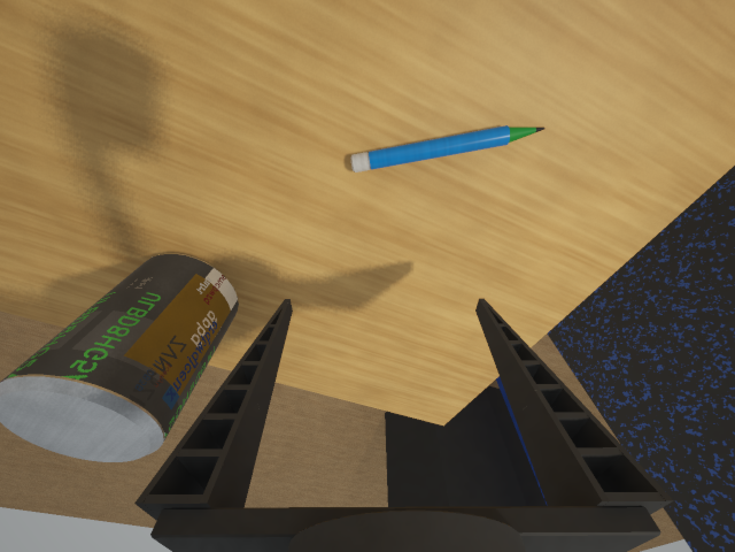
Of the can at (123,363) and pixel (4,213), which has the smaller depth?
can at (123,363)
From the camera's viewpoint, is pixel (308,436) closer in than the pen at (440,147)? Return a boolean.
false
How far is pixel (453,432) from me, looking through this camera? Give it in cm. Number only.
124.4
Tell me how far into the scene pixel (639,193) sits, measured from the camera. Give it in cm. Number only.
18.1
